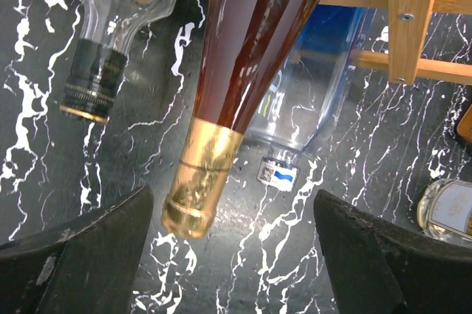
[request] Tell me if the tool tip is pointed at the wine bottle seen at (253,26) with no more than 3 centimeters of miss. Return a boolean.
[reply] False
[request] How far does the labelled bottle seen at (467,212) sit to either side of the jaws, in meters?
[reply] 0.269 meters to the right.
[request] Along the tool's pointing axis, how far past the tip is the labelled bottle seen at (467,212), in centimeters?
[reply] 7.7 centimeters.
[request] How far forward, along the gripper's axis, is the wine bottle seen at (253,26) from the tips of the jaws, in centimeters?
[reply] 4.8 centimeters.
